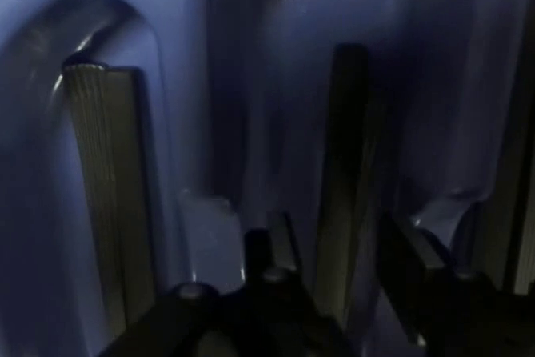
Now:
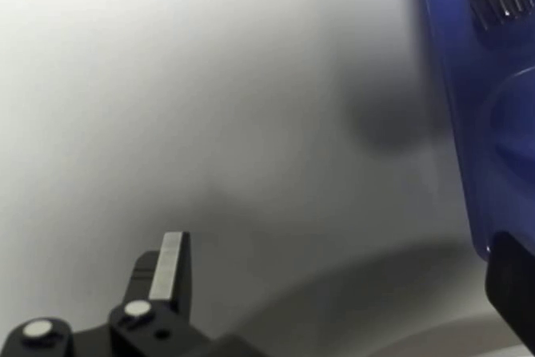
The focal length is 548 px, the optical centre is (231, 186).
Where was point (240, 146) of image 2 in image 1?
out of view
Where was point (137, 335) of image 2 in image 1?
on the gripper
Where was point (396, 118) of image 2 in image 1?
out of view
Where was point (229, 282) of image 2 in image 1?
out of view
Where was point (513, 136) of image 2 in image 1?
out of view
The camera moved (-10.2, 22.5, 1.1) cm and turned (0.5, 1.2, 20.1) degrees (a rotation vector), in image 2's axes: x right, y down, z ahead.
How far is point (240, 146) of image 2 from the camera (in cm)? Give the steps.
Match in image 1: out of view, so can't triangulate
Depth ≈ 26.0 cm
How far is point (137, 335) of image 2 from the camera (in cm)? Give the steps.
Match in image 1: it moves with the camera, so can't triangulate
Depth ≈ 10.8 cm
